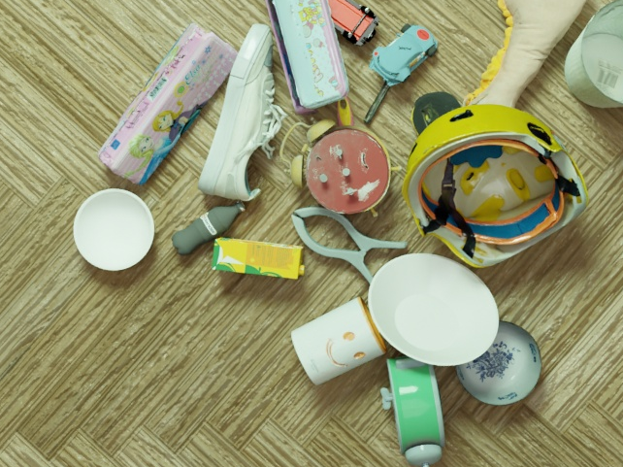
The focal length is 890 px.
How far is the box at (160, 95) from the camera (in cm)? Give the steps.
Opposite edges: (218, 36), (115, 173)
Actual span ~ 23.6 cm
Span in the image = sqrt((218 - 115)**2 + (173 - 36)**2) = 171 px
Distance = focal length * actual span / span in the image = 890 * 23.6 / 171 = 122.8 cm
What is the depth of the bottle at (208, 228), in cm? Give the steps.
Opposite edges: (175, 249), (243, 204)
Actual span ~ 11.2 cm
Span in the image = sqrt((243 - 175)**2 + (249 - 204)**2) = 82 px
Distance = focal length * actual span / span in the image = 890 * 11.2 / 82 = 121.6 cm
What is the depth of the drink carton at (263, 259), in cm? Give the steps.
Opposite edges: (212, 256), (304, 267)
Actual span ~ 12.5 cm
Span in the image = sqrt((304 - 212)**2 + (267 - 256)**2) = 93 px
Distance = focal length * actual span / span in the image = 890 * 12.5 / 93 = 119.6 cm
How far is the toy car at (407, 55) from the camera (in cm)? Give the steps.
Opposite edges: (378, 74), (428, 30)
Actual span ~ 9.1 cm
Span in the image = sqrt((428 - 378)**2 + (74 - 30)**2) = 67 px
Distance = focal length * actual span / span in the image = 890 * 9.1 / 67 = 120.9 cm
